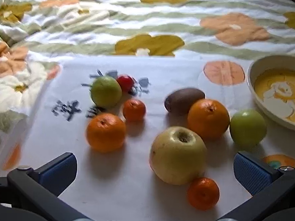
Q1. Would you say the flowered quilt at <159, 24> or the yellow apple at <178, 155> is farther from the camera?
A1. the flowered quilt

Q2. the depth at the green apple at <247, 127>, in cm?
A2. 31.9 cm

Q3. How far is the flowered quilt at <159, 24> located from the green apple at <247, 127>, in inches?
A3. 30.0 in

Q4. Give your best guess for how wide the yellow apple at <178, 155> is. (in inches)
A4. 2.8 in

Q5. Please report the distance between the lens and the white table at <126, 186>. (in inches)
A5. 12.1 in

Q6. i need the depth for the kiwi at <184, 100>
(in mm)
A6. 371 mm

